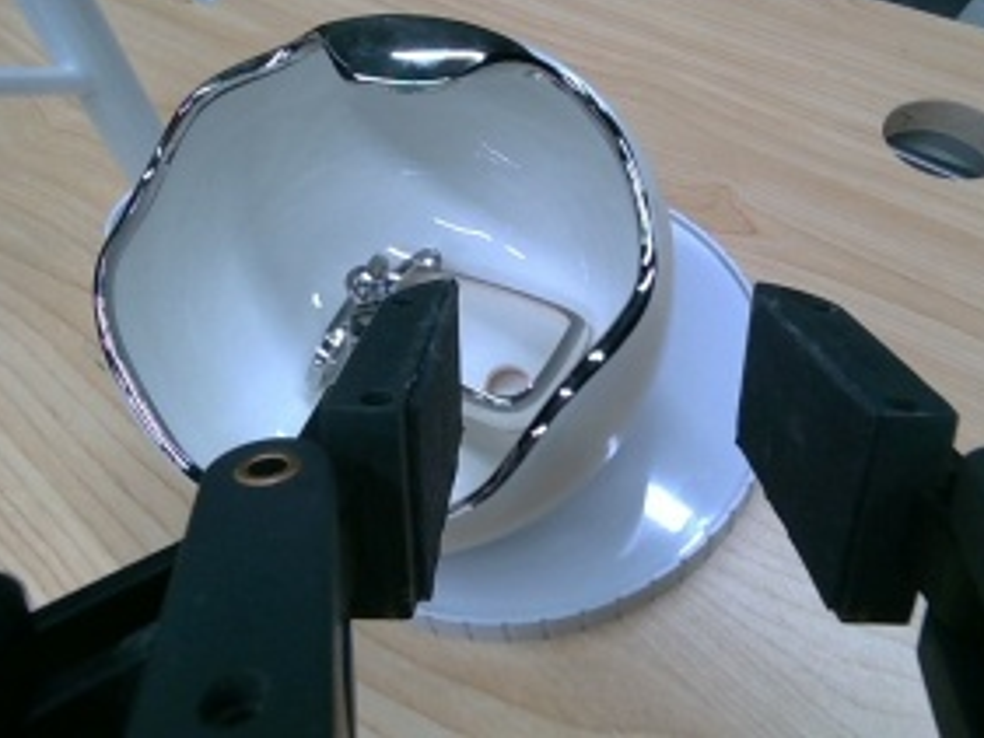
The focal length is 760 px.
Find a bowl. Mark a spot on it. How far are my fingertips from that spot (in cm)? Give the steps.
Where the fingertips would meet: at (601, 362), depth: about 11.2 cm
Bowl: at (397, 155), depth: about 22.2 cm
Ahead = object depth - fingertip depth = 22.2 - 11.2 = 11.0 cm
Right of the fingertips: about -5.1 cm
Down from the fingertips: about -5.4 cm
Total distance = sqrt(ahead^2 + right^2 + down^2) = sqrt(11.0^2 + (-5.1)^2 + (-5.4)^2) = 13.3 cm
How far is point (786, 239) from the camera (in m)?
0.288
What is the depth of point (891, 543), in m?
0.077
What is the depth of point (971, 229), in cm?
28.6
